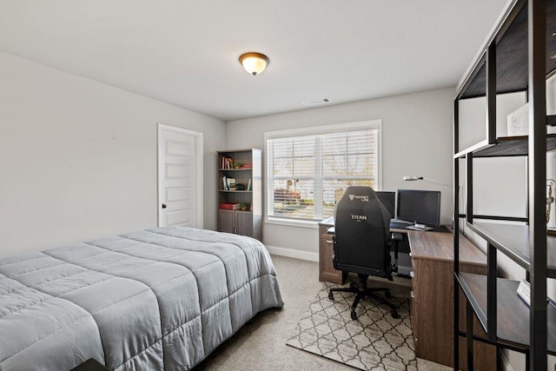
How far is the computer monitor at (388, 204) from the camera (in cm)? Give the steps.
Edges: (391, 191), (391, 218)
Actual span ≈ 36.3 cm
Span in pixels = 218 - 191 = 27 px
Focal length ≈ 260 px
Depth = focal length * actual span / span in pixels = 260 * 36.3 / 27 = 349.6 cm
